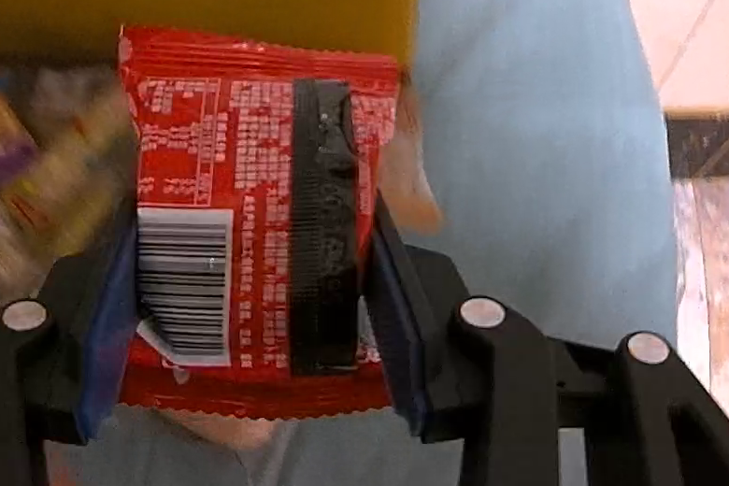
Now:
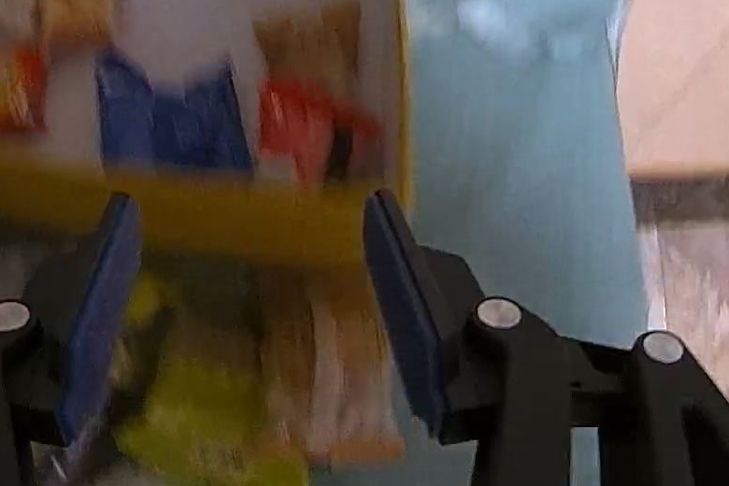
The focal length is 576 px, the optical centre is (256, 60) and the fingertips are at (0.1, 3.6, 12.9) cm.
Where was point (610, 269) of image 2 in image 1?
[627, 97]
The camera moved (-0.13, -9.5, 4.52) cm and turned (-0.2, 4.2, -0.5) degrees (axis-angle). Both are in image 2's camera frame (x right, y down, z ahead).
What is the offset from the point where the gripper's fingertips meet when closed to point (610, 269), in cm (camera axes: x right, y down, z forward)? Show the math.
In image 1: (627, 97)
Lens distortion: too large to triangulate
Estimated depth ≈ 25.2 cm
Right of the camera ≈ 19.1 cm
Down from the camera ≈ 11.3 cm
From the fingertips = (right, down, depth) - fingertips = (19.1, 11.3, 25.2) - (0.1, 3.6, 12.9) = (19.0, 7.7, 12.3) cm
Would the fingertips close on that exact spot? no
